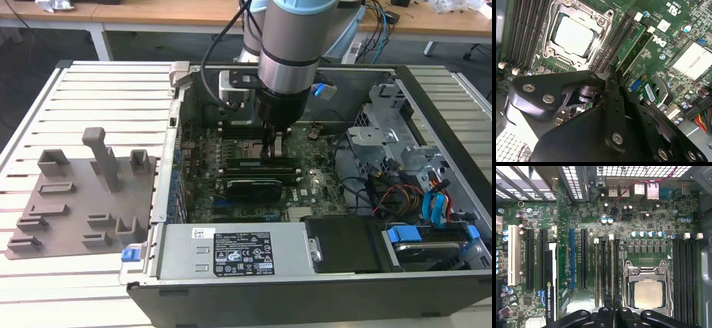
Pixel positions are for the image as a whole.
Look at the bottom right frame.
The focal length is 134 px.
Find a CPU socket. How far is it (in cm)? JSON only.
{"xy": [648, 291], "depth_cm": 20.1}
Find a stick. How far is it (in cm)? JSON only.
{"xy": [612, 267], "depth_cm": 19.9}
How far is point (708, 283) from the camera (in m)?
0.203
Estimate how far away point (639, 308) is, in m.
0.201
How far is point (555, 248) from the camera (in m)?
0.136
